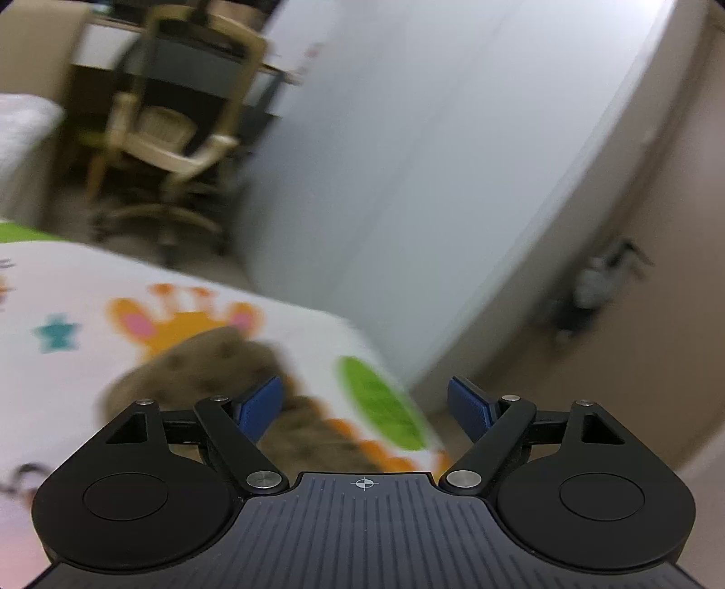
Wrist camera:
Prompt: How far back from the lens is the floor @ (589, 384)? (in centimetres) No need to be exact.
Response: ~96 cm

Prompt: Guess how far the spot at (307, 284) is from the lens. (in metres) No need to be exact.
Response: ~1.14 m

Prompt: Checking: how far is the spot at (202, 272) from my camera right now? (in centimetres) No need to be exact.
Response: ~124 cm

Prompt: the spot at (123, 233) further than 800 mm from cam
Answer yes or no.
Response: Yes

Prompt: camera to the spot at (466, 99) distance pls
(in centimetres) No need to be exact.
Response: ~72 cm

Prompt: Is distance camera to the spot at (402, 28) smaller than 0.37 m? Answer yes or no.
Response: No

